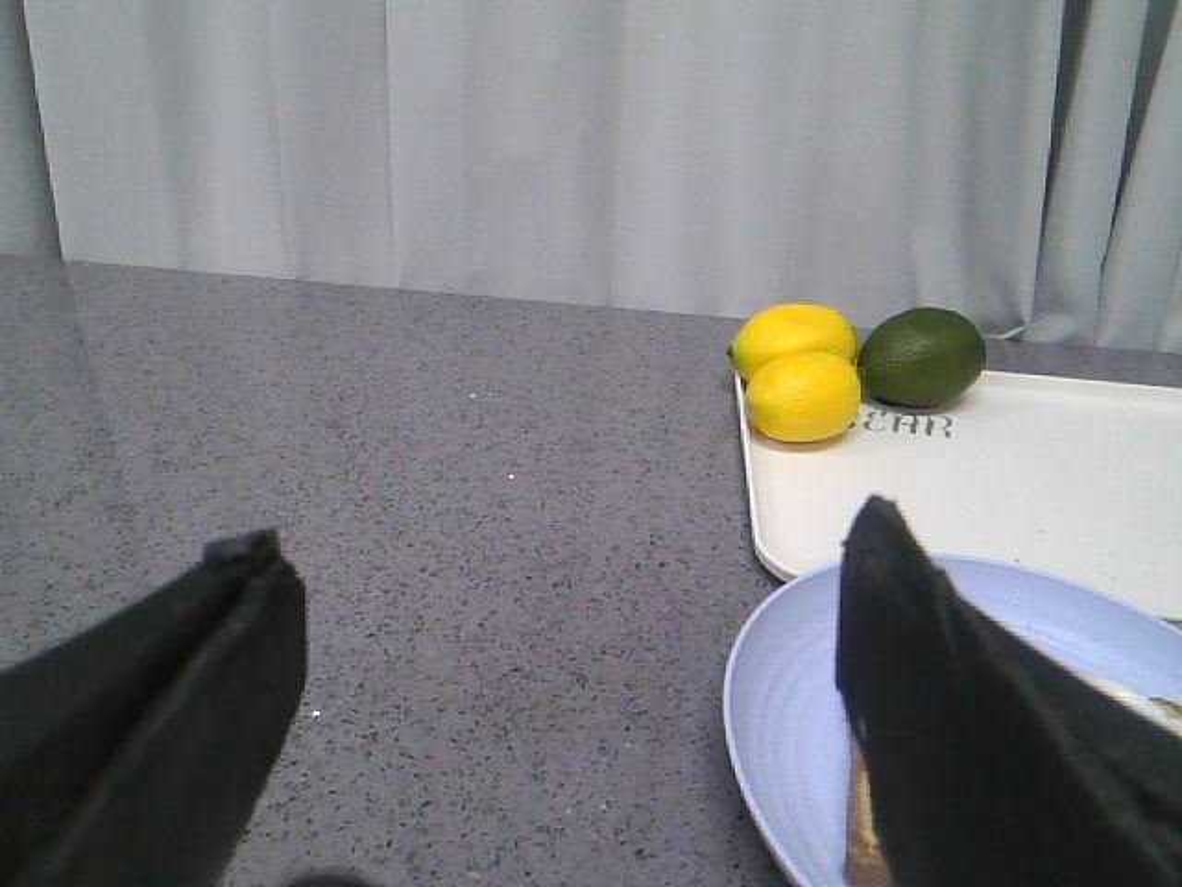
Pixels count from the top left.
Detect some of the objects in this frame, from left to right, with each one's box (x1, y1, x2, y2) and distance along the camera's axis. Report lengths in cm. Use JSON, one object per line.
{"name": "gray curtain", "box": [0, 0, 59, 257], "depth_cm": 78.2}
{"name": "gray curtain", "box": [26, 0, 1182, 351], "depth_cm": 68.6}
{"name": "light blue plate", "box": [724, 556, 1182, 887], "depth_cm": 35.8}
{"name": "yellow lemon", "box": [730, 303, 857, 379], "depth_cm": 59.9}
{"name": "white cutting board", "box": [735, 371, 1182, 619], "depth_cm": 55.3}
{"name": "yellow lemon", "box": [746, 351, 861, 444], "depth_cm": 54.6}
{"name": "dark green avocado", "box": [837, 497, 1182, 887], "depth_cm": 7.9}

